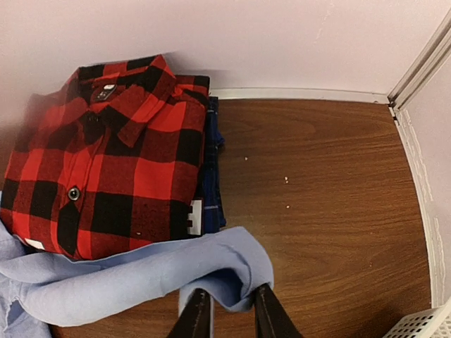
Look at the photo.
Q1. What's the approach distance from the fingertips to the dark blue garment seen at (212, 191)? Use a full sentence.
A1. In the gripper's forward direction, the gap from the tips to the dark blue garment seen at (212, 191) measures 16.6 cm.

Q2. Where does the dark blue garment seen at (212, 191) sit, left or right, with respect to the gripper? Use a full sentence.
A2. Relative to the gripper, the dark blue garment seen at (212, 191) is on the left.

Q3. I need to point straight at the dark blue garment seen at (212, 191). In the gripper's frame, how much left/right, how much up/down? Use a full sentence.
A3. To line the gripper up with the dark blue garment seen at (212, 191) in its own frame, it should move 2.0 cm to the left and 4.1 cm down.

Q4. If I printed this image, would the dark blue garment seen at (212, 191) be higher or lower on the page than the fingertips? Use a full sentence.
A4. In the image, the dark blue garment seen at (212, 191) appears higher than the fingertips.

